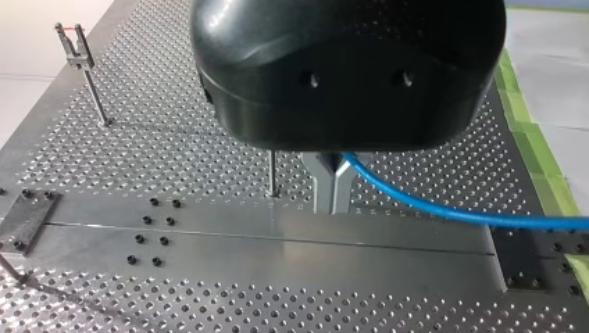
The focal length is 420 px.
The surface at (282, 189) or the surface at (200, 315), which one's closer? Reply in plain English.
Depth-wise, of the surface at (200, 315) and the surface at (282, 189), the nearer is the surface at (200, 315).
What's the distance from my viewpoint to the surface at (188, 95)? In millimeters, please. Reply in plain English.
Seen from the camera, the surface at (188, 95) lies at a depth of 736 mm.
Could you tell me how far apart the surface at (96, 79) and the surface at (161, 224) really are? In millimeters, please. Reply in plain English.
The real-world distance between the surface at (96, 79) and the surface at (161, 224) is approximately 362 mm.
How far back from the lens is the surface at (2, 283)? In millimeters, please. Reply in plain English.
The estimated depth of the surface at (2, 283) from the camera is 488 mm.
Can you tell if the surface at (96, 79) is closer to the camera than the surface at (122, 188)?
no
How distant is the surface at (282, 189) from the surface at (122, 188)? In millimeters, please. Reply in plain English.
The surface at (122, 188) and the surface at (282, 189) sit about 222 mm from each other.
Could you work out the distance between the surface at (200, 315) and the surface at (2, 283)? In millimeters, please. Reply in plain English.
The Euclidean distance from the surface at (200, 315) to the surface at (2, 283) measures 237 mm.
